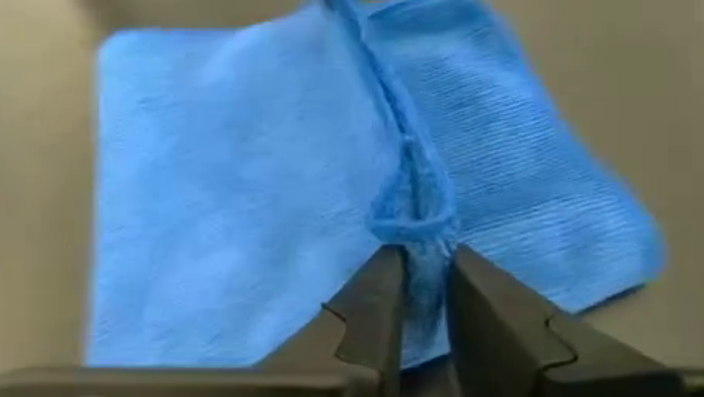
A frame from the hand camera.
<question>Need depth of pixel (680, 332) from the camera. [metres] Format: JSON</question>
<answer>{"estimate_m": 0.129}</answer>
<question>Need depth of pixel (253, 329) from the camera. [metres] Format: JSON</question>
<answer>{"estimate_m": 0.136}</answer>
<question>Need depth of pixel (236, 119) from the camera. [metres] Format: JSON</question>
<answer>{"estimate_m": 0.171}</answer>
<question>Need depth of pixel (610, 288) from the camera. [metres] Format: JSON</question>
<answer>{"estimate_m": 0.130}</answer>
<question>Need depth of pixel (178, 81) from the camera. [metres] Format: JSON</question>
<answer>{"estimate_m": 0.185}</answer>
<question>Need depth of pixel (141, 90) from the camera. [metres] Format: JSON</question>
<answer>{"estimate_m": 0.186}</answer>
